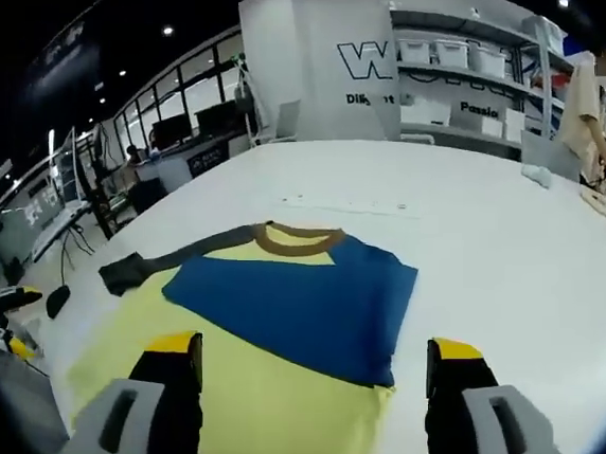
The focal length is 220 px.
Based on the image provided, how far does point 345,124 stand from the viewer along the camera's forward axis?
2324 mm

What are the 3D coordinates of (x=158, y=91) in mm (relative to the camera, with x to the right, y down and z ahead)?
(-3040, -2891, 3321)

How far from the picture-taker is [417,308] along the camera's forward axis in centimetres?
19.5

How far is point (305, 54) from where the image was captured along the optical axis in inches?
75.47

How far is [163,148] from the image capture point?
7.361ft

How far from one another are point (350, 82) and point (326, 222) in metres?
2.375

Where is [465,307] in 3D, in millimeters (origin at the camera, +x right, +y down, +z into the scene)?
(171, 83, 179)

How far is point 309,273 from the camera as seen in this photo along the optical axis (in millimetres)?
257

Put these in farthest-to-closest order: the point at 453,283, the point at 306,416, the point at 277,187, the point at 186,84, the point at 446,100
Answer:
the point at 186,84 → the point at 446,100 → the point at 277,187 → the point at 453,283 → the point at 306,416

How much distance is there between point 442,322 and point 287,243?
8.67 inches

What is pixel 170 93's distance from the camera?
329.2 cm

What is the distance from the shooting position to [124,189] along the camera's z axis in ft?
10.537

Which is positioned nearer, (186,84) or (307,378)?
(307,378)

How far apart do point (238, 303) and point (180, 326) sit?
0.079m

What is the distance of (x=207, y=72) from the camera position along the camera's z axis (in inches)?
113.51

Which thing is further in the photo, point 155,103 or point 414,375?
point 155,103

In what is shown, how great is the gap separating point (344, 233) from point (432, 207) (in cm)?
18.2
